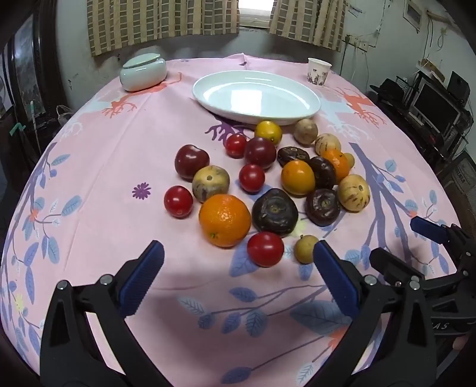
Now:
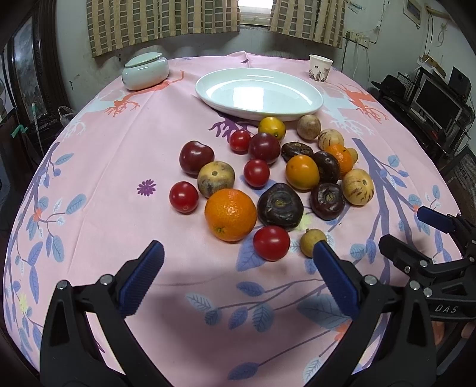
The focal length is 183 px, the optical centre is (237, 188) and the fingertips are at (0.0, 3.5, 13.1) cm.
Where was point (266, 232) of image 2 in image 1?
[260, 238]
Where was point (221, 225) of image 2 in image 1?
[215, 231]
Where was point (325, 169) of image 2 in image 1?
[321, 174]
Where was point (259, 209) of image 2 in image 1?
[253, 214]
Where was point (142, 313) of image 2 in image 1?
[141, 314]
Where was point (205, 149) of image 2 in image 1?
[200, 153]
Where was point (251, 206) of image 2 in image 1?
[245, 212]
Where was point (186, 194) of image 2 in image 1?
[181, 199]
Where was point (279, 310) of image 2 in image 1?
[272, 315]
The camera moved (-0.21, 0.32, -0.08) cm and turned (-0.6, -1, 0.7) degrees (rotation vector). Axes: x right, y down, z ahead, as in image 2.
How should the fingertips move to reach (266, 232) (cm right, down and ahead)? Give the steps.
In image 1: (260, 238)
Lens distortion: small
Corrected for the turn = (260, 238) rotated by (0.6, 1, -0.7) degrees = (264, 236)
Shift in y = 236 - 232 = 4 px, too small to triangulate
Depth by eye ≈ 15.0 cm
Right of the camera = (x - centre x) × depth / focal length = (266 - 237) × 15.0 / 183 = 2.4 cm
Down from the camera = (y - centre y) × depth / focal length = (232 - 188) × 15.0 / 183 = 3.6 cm
From the fingertips = (right, down, depth) - fingertips = (2.4, 3.6, 15.0) - (0.0, 3.5, 13.1) = (2.4, 0.1, 1.9) cm
If I closed now, would that point be between the fingertips? no
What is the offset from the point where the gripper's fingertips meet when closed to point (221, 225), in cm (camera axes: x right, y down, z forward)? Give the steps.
In image 1: (215, 231)
Lens distortion: small
Corrected for the turn = (215, 231) rotated by (0.6, 1, -0.7) degrees = (219, 229)
Shift in y = 229 - 225 = 4 px, too small to triangulate
Depth by eye ≈ 14.6 cm
Right of the camera = (x - centre x) × depth / focal length = (221 - 237) × 14.6 / 183 = -1.3 cm
Down from the camera = (y - centre y) × depth / focal length = (225 - 188) × 14.6 / 183 = 3.0 cm
From the fingertips = (right, down, depth) - fingertips = (-1.3, 3.0, 14.6) - (0.0, 3.5, 13.1) = (-1.3, -0.5, 1.5) cm
If I closed now, would that point be between the fingertips? no
